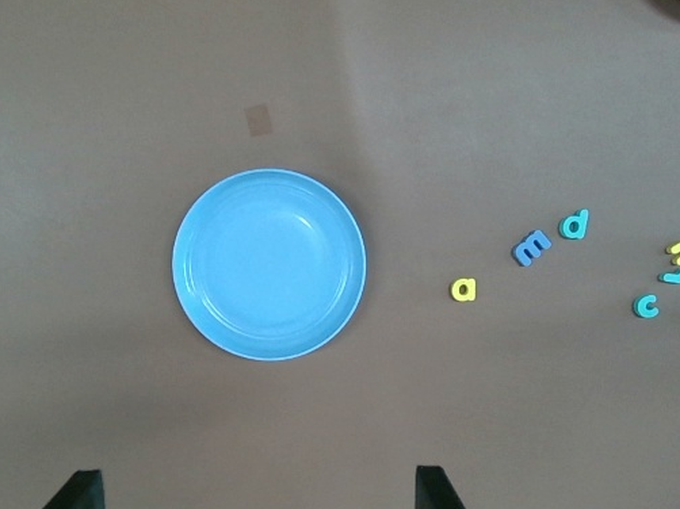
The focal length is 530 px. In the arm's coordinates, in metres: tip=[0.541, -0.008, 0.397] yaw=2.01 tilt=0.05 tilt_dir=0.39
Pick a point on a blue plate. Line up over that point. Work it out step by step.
Blue plate: at (268, 266)
Spot straight below the gripper: (287, 285)
Error right in the picture ~ -0.019 m
Error up in the picture ~ 0.021 m
Picture right, in the arm's axes = (cos(yaw), sin(yaw)) = (cos(2.01), sin(2.01)) = (-0.425, 0.905)
Picture up, in the arm's axes = (-sin(yaw), cos(yaw)) = (-0.905, -0.425)
Move = error right * picture right + error up * picture up = -0.019 * (-0.425, 0.905) + 0.021 * (-0.905, -0.425) = (-0.011, -0.026) m
New position = tip + move = (0.541, -0.008) + (-0.011, -0.026) = (0.530, -0.034) m
Distance to move = sqrt((-0.011)**2 + (-0.026)**2) = 0.028 m
Lined up already (within 0.02 m)? 0.028 >= 0.02, so no
